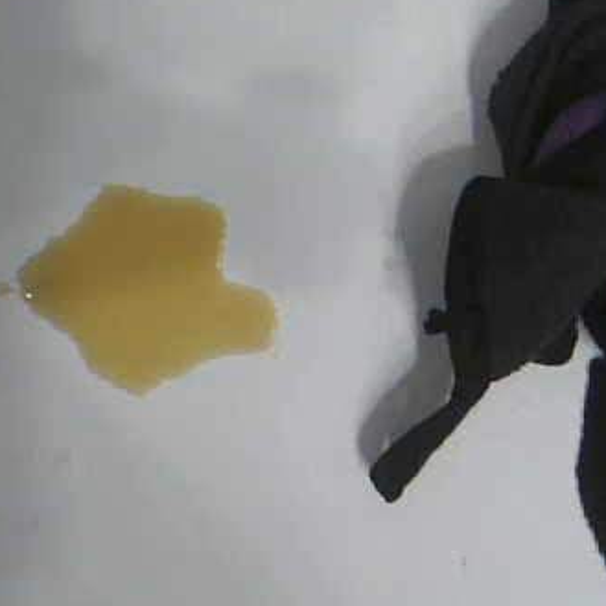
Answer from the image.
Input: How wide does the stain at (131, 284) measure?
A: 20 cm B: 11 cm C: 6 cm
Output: C: 6 cm
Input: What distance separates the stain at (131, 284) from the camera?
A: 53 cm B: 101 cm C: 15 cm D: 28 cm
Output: D: 28 cm
